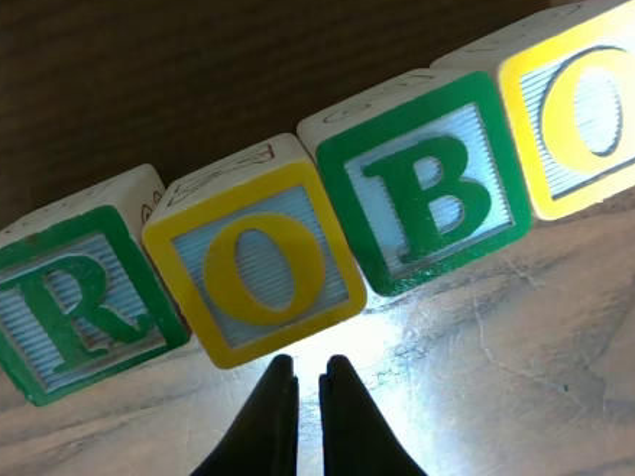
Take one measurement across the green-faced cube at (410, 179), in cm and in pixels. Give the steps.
Real size: about 3.0 cm
Opposite edges: (337, 213), (509, 134)
Size in pixels = sqrt((509 - 337)^2 + (213 - 134)^2) = 189 px
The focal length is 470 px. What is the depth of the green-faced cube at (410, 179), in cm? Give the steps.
Depth = focal length * real size / size in pixels = 470 * 3.0 / 189 = 7.5 cm
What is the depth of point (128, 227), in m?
0.072
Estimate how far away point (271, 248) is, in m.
0.076
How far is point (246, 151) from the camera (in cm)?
9.7
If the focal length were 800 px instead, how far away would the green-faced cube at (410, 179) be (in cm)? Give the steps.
Depth = focal length * real size / size in pixels = 800 * 3.0 / 189 = 12.7 cm
